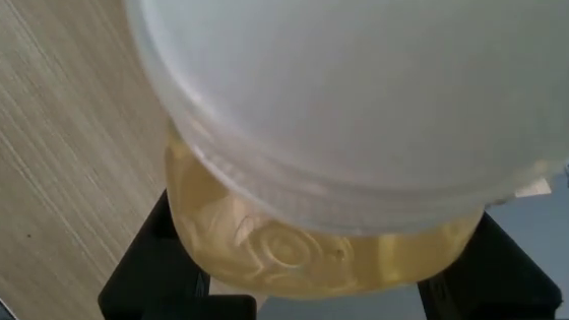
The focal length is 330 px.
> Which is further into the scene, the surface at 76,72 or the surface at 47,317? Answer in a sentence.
That's the surface at 76,72.
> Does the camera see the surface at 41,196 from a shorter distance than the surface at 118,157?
Yes.
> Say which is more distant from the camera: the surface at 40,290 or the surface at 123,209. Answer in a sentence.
My answer is the surface at 123,209.
